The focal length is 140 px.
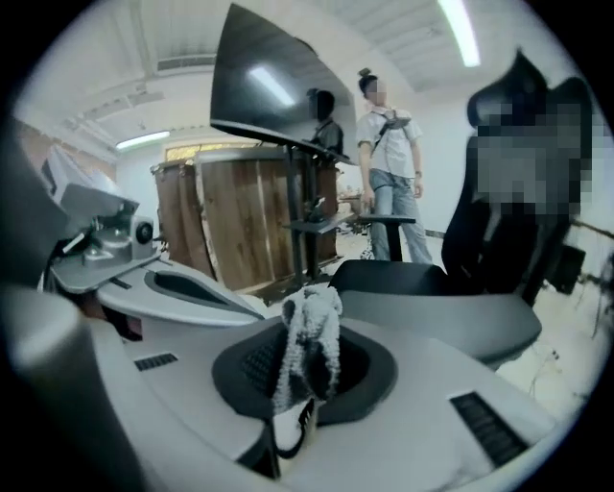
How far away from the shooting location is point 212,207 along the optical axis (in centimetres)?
75.8

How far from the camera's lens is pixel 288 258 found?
1.168 metres

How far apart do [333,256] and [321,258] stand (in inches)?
5.73

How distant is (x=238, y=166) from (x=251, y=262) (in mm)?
648

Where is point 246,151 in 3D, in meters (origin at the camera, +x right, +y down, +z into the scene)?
(-0.369, -0.561, 0.740)

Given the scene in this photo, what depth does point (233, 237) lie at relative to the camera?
0.887m

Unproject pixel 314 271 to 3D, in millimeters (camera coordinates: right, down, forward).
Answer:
(49, 201, 1101)

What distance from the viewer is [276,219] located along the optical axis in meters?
1.011

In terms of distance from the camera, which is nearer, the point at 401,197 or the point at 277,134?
the point at 277,134

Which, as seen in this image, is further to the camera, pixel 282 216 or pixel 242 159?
pixel 282 216

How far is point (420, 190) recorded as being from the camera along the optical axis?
0.863 m

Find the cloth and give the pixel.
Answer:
[310, 341]

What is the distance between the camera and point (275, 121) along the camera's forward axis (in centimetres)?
47.7

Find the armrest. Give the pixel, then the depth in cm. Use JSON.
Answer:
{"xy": [388, 220], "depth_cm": 52.9}

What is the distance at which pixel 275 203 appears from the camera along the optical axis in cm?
96.7

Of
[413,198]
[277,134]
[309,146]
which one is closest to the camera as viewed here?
[277,134]

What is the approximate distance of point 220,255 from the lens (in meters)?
0.866

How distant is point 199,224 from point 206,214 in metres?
0.074

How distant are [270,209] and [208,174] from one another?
440 mm
